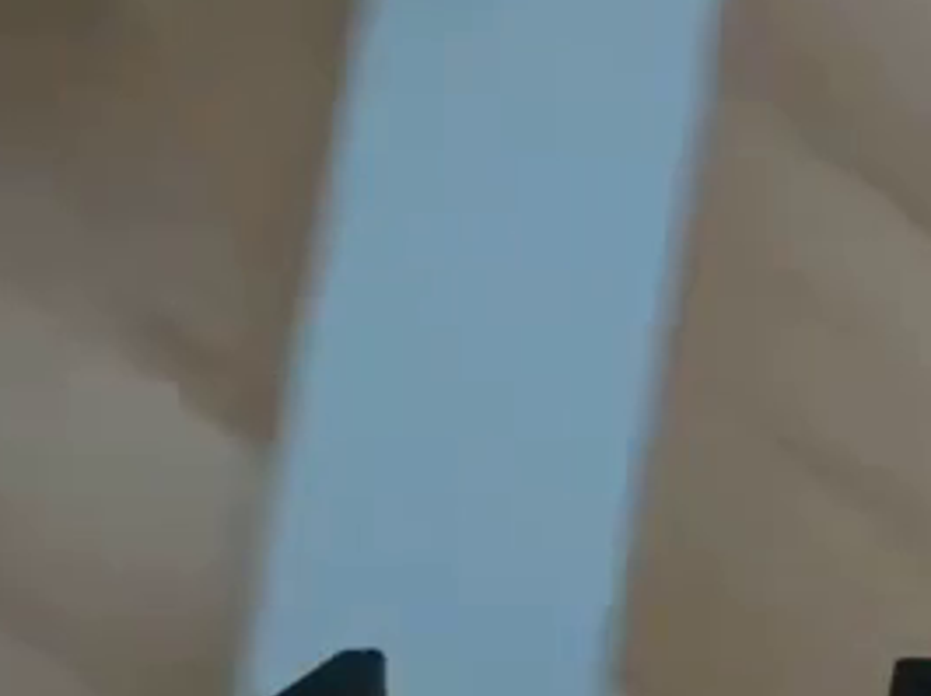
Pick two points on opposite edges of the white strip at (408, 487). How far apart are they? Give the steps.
Physical span ≈ 5.5 cm
Edges: (281, 467), (627, 522)
Span in pixels = √((627 − 281)² + (522 − 467)²) = 350 px
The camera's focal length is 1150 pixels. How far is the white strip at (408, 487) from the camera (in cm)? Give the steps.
Distance = focal length × physical span ÷ span in pixels = 1150 × 5.5 ÷ 350 = 18.1 cm
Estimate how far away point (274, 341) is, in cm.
17.9
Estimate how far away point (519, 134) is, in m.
0.181
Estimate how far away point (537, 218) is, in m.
0.181
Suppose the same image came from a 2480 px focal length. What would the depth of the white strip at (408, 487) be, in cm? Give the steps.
Distance = focal length × physical span ÷ span in pixels = 2480 × 5.5 ÷ 350 = 39.0 cm
